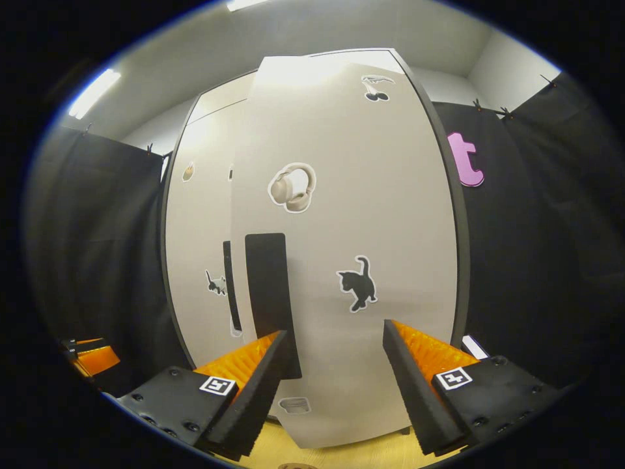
the spot at pixel (374, 258) depth ... 8.6 inches
the spot at pixel (326, 167) range from camera ... 9.1 inches
d(the spot at pixel (275, 165), the spot at pixel (281, 341)) ... 8.3 inches
distant one of the spot at pixel (275, 165), the spot at pixel (281, 341) ... the spot at pixel (275, 165)
viewer distance to the spot at pixel (463, 150) ... 26.1 inches
direct distance the spot at pixel (463, 150)–the spot at pixel (381, 167) ... 31.2 inches
the spot at pixel (381, 167) camera distance ... 8.9 inches
camera depth of the spot at pixel (272, 167) ... 9.3 inches
